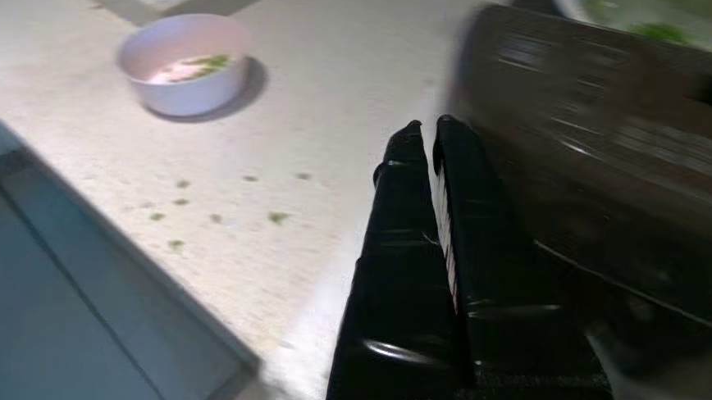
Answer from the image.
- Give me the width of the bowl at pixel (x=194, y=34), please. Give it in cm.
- 11.8 cm
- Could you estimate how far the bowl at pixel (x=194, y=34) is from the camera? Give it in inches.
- 20.8 in
